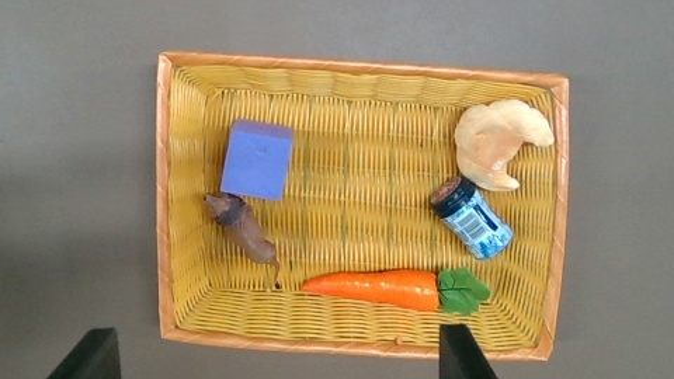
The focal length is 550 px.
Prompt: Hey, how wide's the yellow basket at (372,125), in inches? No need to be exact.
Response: ~16 in

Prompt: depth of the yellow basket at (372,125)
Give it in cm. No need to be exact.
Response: ~58 cm

